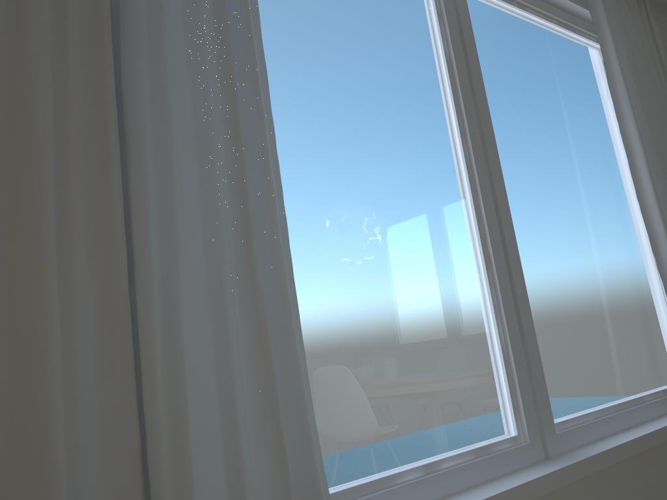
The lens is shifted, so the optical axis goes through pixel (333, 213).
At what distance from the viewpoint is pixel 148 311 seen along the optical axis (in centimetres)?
104

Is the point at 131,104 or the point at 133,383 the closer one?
the point at 133,383

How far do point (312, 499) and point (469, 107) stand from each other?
58.6 inches

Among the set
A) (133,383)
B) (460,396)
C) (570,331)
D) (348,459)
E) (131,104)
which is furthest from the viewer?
(570,331)

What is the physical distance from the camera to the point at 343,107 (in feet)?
5.85

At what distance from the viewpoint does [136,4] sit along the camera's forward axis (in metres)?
1.21

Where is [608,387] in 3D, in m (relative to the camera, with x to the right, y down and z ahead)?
(1.07, 0.68, 2.25)

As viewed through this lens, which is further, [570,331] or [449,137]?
[570,331]

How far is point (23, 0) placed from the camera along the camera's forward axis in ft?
3.60

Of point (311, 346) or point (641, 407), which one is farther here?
point (641, 407)

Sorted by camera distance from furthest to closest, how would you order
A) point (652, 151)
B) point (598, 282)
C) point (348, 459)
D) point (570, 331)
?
1. point (652, 151)
2. point (598, 282)
3. point (570, 331)
4. point (348, 459)

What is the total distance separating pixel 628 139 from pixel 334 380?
1978 mm

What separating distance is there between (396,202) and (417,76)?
52 centimetres

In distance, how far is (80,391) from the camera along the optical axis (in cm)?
96

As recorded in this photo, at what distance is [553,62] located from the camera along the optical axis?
107 inches

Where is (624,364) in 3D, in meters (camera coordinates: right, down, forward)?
(1.20, 0.62, 2.38)

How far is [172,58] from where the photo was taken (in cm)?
124

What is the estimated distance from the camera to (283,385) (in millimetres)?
1207

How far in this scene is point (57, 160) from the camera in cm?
106

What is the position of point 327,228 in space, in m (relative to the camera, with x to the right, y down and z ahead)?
(-0.02, 0.04, 1.62)

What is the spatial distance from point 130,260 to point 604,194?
2.27m

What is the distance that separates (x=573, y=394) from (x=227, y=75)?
5.52 ft

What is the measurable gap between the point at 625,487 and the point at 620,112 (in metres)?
1.64
